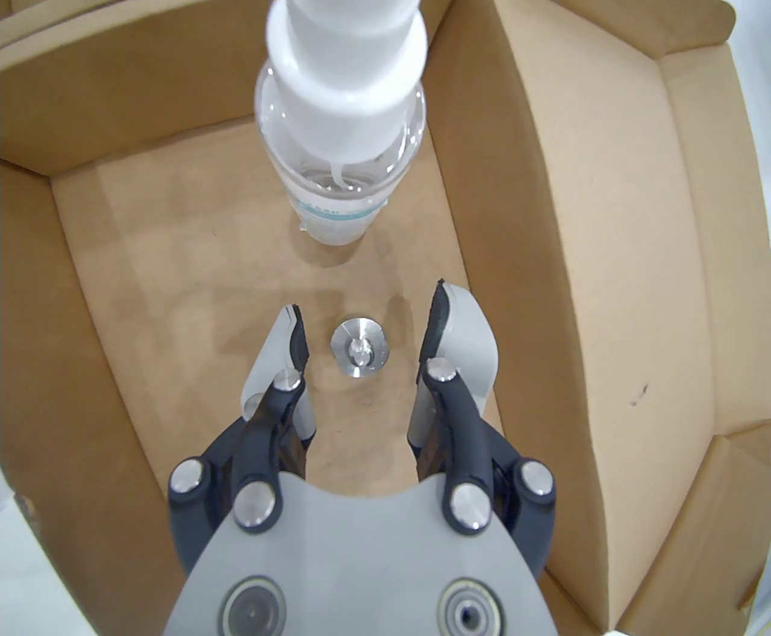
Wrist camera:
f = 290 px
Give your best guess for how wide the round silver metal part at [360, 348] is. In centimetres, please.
3.0

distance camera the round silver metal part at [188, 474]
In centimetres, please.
6.7

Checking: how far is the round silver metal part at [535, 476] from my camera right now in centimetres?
6.8

